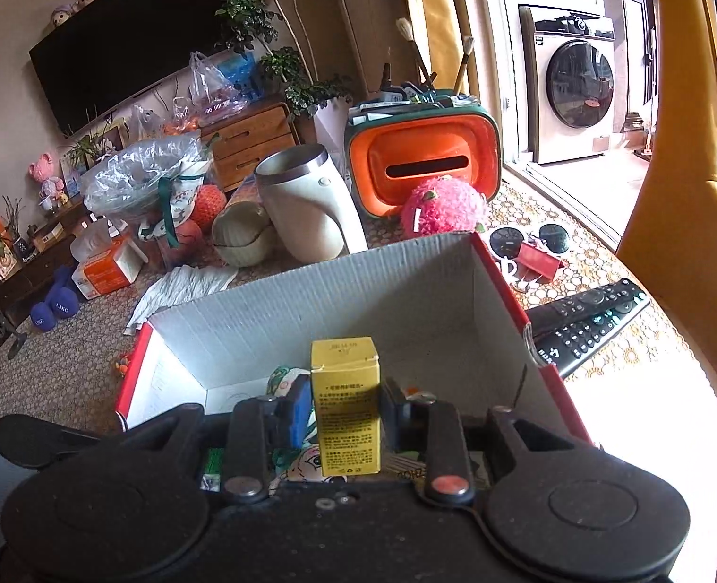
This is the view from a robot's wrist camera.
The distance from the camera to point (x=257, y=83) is 1.58 meters.
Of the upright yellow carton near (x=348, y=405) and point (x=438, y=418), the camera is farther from the upright yellow carton near (x=348, y=405).
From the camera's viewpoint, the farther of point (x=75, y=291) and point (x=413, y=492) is point (x=75, y=291).
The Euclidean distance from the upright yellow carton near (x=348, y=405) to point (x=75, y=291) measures 0.70 meters.
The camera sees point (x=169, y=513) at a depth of 0.04 meters.
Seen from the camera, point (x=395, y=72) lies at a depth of 1.38 meters.
